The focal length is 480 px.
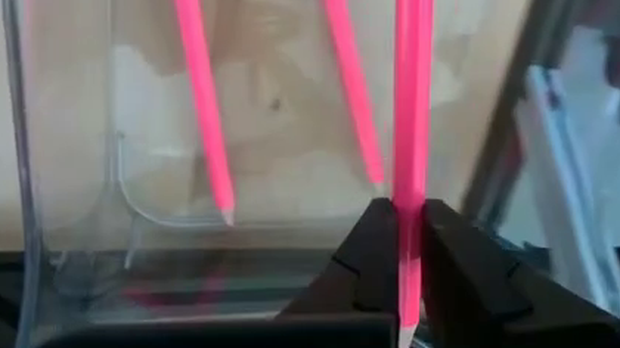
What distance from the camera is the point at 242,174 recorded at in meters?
0.22

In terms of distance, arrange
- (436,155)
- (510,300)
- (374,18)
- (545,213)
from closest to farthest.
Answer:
(510,300)
(374,18)
(545,213)
(436,155)

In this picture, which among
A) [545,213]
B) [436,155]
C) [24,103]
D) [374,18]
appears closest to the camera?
[24,103]

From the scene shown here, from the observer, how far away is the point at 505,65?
0.23 meters

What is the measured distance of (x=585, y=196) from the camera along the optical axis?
20.7 centimetres

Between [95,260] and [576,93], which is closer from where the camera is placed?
[95,260]

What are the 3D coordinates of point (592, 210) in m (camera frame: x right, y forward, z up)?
(0.129, 0.205, -0.017)

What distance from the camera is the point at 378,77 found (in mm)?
214

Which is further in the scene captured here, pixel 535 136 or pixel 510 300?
pixel 535 136

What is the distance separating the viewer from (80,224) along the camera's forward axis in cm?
20.6

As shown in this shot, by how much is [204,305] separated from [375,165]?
101 mm

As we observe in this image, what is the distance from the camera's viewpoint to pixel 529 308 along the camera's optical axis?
0.192 ft

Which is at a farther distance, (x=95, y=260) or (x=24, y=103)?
(x=95, y=260)

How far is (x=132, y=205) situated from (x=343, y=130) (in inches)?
3.77

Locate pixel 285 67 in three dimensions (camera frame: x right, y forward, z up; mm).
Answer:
(-10, 200, 45)

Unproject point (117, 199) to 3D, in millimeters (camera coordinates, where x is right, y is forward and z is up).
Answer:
(-78, 206, -10)

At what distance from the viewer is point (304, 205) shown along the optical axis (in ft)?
0.77

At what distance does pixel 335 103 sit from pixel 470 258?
0.488 ft

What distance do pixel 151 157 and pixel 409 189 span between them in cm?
13.5

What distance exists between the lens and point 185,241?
22.5cm

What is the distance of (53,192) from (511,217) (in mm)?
232

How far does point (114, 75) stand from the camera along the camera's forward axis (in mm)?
183

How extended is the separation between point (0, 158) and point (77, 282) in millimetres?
60
